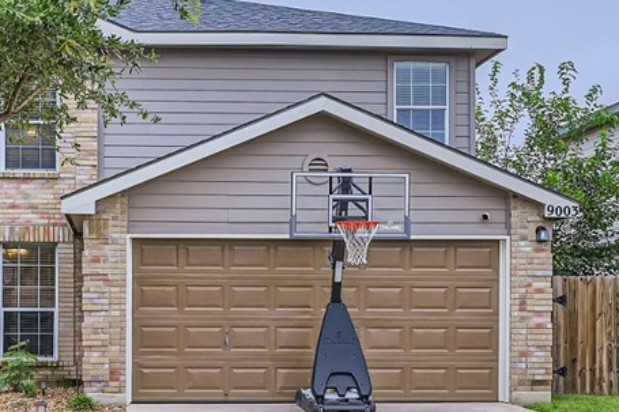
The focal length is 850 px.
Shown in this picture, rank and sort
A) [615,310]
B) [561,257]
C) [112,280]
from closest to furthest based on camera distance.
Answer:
1. [112,280]
2. [615,310]
3. [561,257]

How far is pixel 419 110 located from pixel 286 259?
4.02 metres

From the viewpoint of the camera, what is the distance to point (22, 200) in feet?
42.2

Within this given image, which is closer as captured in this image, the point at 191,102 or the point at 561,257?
the point at 191,102

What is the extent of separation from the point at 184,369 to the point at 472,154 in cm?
579

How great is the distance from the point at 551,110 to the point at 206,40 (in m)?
7.46

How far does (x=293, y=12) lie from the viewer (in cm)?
1626

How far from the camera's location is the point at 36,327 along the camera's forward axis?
12812mm

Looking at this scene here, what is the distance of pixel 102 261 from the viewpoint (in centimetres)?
1138

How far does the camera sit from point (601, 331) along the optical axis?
13.6m

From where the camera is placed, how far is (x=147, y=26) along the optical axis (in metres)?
14.1

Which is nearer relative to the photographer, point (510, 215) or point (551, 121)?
point (510, 215)

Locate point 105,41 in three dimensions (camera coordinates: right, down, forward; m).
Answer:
(-1.79, -1.44, 7.31)

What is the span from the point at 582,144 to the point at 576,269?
5.51 metres

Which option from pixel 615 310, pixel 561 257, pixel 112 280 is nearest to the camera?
pixel 112 280

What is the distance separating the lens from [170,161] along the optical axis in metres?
11.5

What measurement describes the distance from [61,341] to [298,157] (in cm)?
471

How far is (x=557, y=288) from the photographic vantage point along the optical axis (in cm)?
1352

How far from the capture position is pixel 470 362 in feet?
40.9

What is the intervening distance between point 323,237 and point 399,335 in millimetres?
1781

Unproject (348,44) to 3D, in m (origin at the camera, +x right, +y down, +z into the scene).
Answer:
(0.57, -2.58, 14.07)

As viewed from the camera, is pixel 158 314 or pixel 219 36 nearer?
pixel 158 314

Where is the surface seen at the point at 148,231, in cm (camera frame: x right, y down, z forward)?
(-224, 36, 1158)
